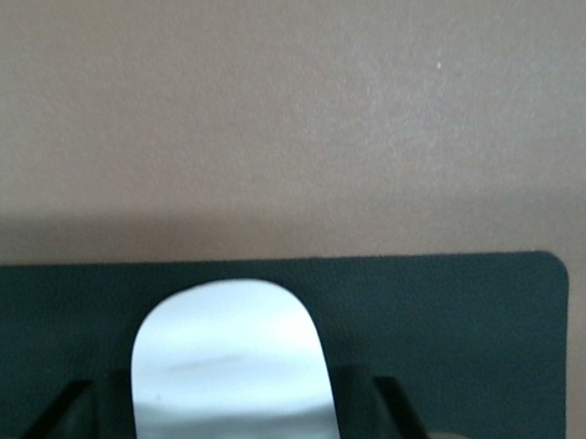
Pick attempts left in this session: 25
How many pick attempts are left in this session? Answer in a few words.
25 pick attempts
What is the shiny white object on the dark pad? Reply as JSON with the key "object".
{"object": "computer mouse"}
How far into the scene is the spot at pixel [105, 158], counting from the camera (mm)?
145 millimetres.
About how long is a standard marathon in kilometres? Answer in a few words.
About 42 kilometres
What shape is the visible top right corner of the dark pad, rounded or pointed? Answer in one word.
Rounded
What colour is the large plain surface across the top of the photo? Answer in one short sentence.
The surface is light brown.
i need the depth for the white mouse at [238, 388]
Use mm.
I'd estimate 140 millimetres.
